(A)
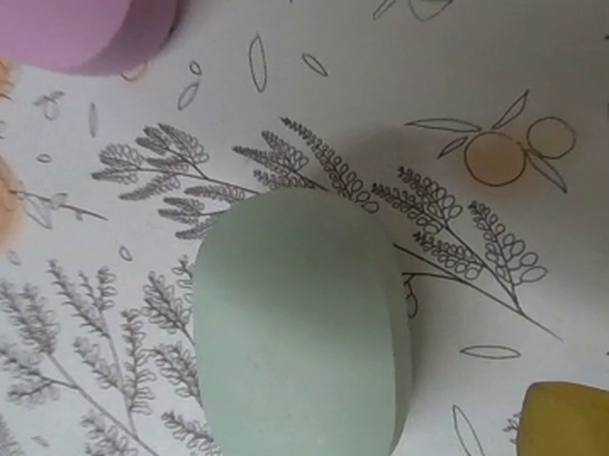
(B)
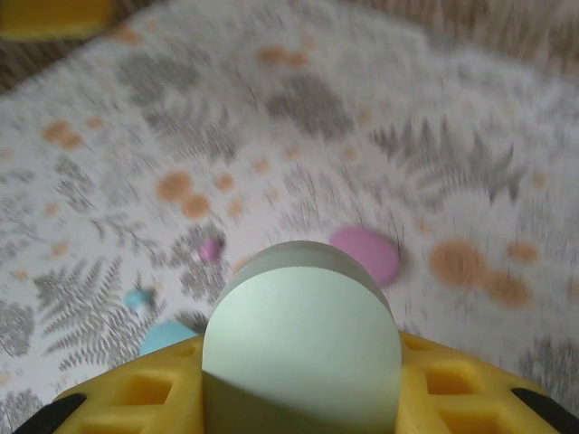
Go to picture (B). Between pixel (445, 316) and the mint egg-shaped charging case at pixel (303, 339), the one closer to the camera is the mint egg-shaped charging case at pixel (303, 339).
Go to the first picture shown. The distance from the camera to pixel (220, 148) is 15.6 cm.
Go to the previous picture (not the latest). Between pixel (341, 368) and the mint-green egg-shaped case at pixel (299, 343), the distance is 0.9 cm.
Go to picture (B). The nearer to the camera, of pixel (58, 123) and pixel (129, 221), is pixel (129, 221).
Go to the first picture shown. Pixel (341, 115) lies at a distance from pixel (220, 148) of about 3.1 cm.
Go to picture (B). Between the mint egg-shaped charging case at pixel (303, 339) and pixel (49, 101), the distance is 59.0 cm.
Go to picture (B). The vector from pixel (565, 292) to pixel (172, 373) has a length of 31.5 cm.
